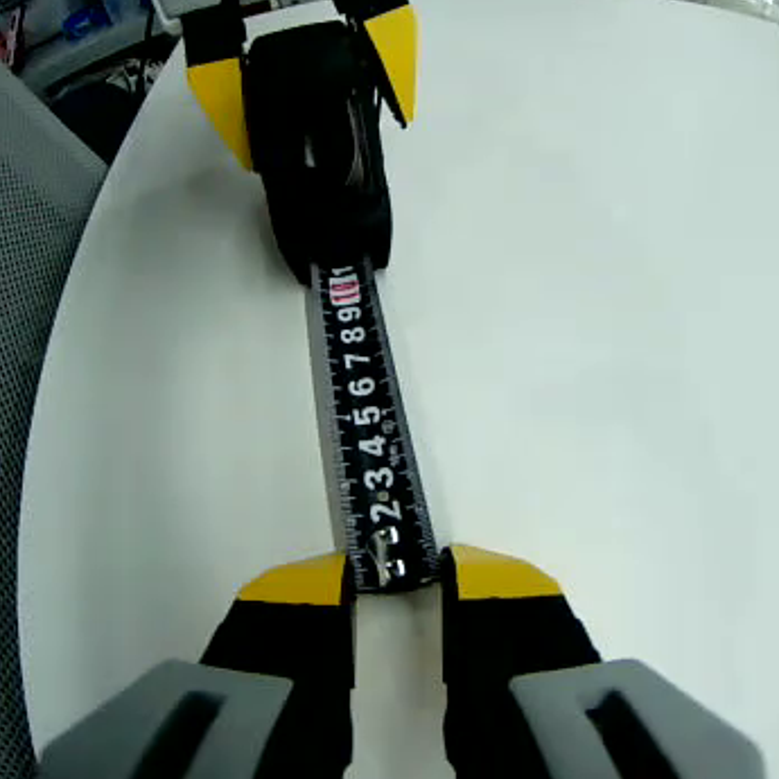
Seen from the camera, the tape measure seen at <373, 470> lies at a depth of 5 inches.
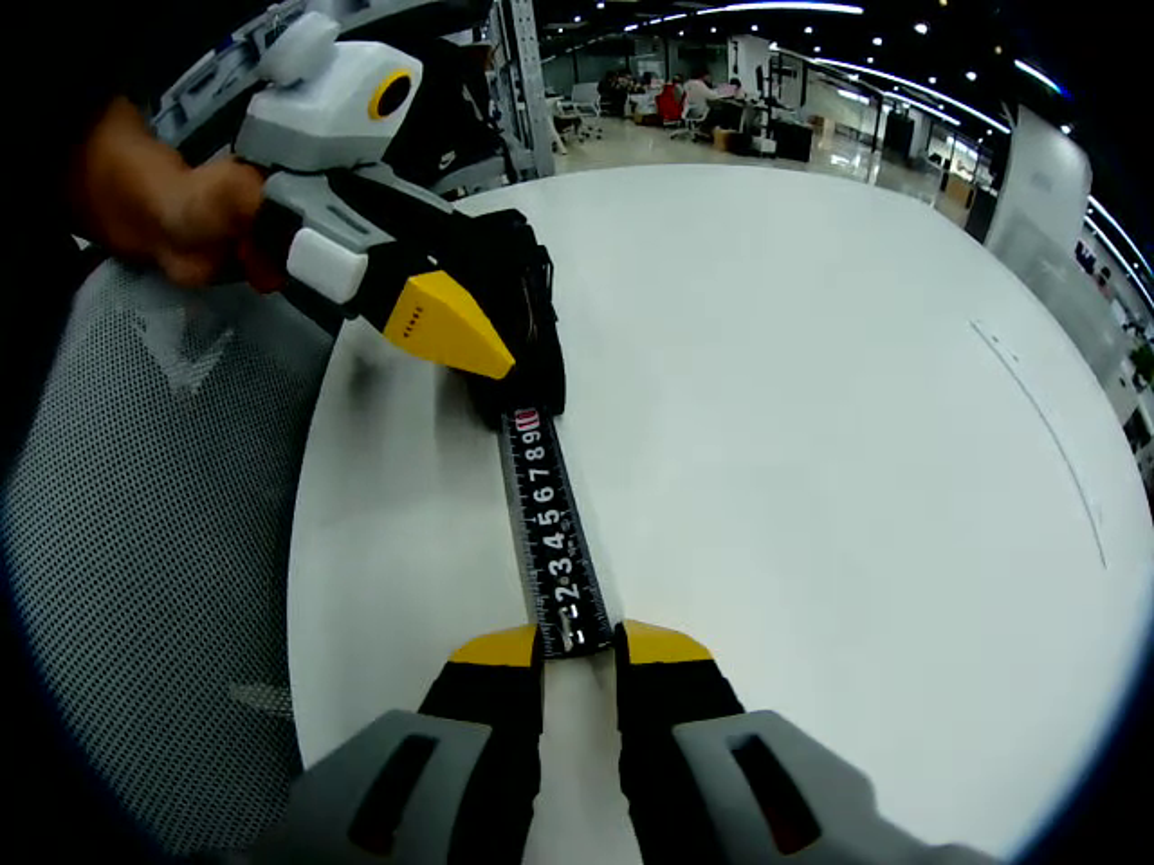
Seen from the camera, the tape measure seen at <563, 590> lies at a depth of 5 inches.
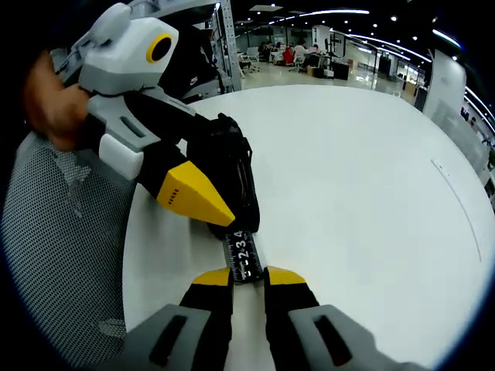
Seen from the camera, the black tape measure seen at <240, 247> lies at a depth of 5 inches.
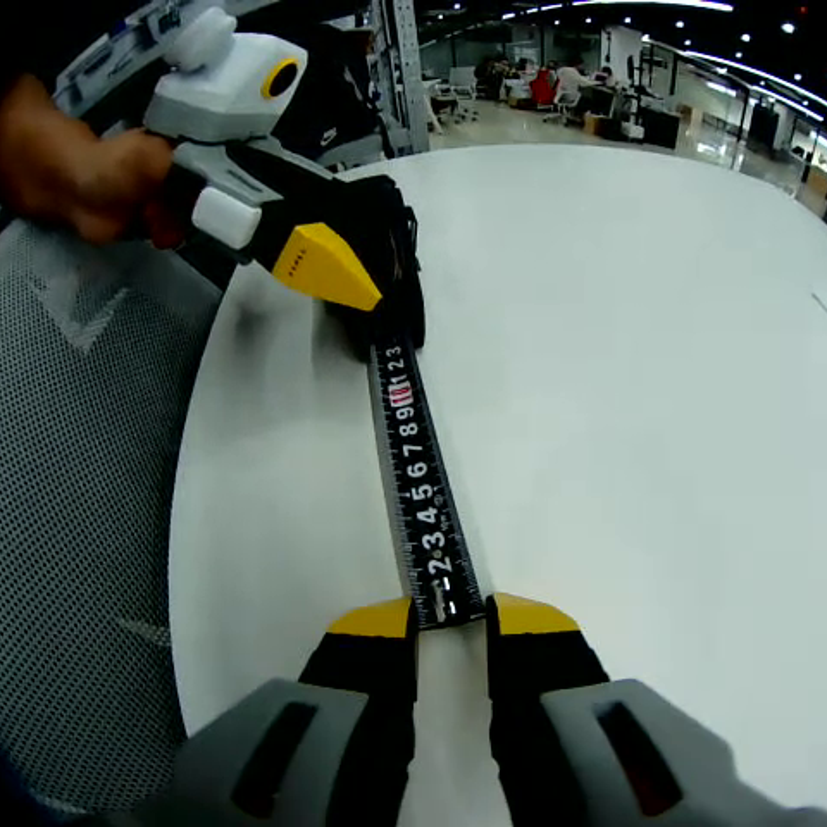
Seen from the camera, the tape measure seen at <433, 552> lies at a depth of 5 inches.
